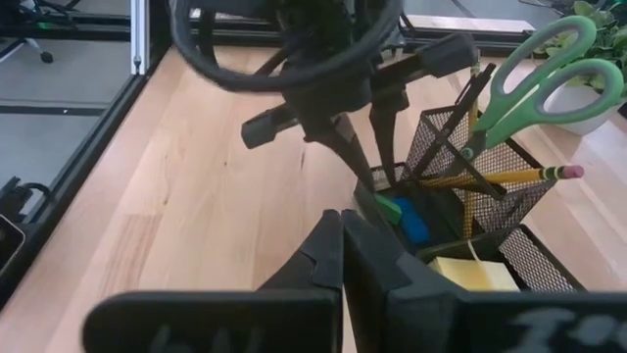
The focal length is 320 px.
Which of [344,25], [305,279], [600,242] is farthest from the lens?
[600,242]

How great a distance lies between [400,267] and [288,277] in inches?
0.91

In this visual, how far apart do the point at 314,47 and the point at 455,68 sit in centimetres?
9.4

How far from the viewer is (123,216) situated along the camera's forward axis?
0.303 m

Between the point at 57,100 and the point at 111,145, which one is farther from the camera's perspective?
the point at 57,100

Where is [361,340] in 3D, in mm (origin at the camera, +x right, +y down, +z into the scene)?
(13, 42, 80)

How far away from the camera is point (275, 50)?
0.560m

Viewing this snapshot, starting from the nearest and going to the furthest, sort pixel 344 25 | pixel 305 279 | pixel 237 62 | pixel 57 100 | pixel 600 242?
pixel 305 279, pixel 344 25, pixel 600 242, pixel 237 62, pixel 57 100

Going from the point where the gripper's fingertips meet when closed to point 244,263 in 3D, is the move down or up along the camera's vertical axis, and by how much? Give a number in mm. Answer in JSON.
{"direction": "down", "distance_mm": 58}

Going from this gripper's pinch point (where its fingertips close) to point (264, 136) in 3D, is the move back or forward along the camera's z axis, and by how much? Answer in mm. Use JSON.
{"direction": "forward", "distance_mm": 143}

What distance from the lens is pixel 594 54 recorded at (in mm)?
366

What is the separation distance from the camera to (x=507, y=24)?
68.9 cm

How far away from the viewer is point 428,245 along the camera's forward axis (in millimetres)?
292

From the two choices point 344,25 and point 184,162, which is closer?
point 344,25

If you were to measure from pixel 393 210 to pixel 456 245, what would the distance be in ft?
0.232

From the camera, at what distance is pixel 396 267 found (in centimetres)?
6.6

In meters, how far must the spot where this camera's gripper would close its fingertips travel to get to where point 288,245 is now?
0.189

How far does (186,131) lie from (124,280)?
7.74 inches

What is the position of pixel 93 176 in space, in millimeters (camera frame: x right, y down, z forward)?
(-233, 2, 337)

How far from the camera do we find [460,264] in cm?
24.2

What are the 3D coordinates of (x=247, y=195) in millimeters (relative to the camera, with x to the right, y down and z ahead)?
(-66, 21, 329)

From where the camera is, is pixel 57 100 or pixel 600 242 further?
pixel 57 100

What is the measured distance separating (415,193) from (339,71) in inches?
7.44

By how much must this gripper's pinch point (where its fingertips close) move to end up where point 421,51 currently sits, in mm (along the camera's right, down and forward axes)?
(63, -101, 101)

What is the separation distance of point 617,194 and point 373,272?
44.1 centimetres

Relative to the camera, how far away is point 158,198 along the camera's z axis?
1.051 ft

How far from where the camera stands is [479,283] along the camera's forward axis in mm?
234
